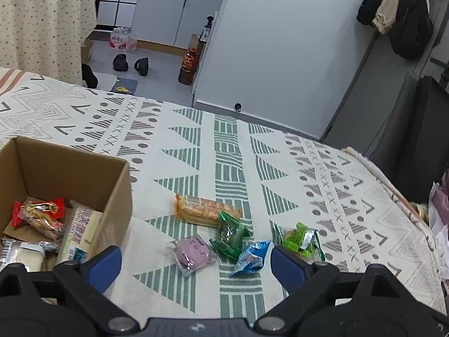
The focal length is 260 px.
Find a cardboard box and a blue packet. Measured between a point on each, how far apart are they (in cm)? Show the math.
Cardboard box: pixel (40, 170), depth ≈ 25.9 cm
Blue packet: pixel (250, 261), depth ≈ 28.4 cm
Difference across the image ≈ 26.7 cm
Depth difference = 28.4 − 25.9 = 2.5 cm
Straight-line distance = √(difference across the image² + depth difference²) = √(26.7² + 2.5²) = 26.8 cm
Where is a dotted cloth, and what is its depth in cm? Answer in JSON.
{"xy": [36, 31], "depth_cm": 56.0}
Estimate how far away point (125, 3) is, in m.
2.353
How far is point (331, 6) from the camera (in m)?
1.016
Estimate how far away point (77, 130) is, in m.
0.446
